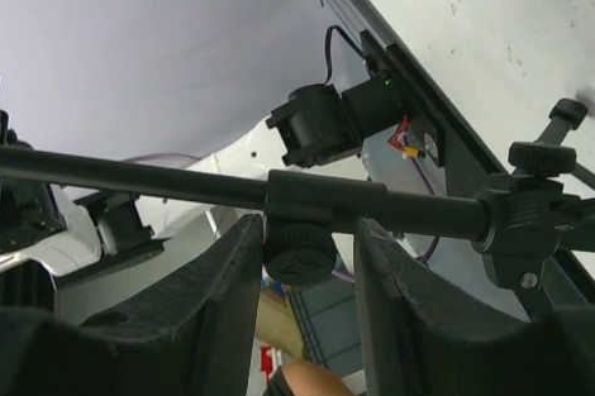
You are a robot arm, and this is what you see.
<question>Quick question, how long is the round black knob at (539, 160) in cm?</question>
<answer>2.2</answer>
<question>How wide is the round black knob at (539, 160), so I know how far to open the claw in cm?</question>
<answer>1.2</answer>
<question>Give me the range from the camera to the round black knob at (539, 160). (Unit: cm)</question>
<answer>17.7</answer>
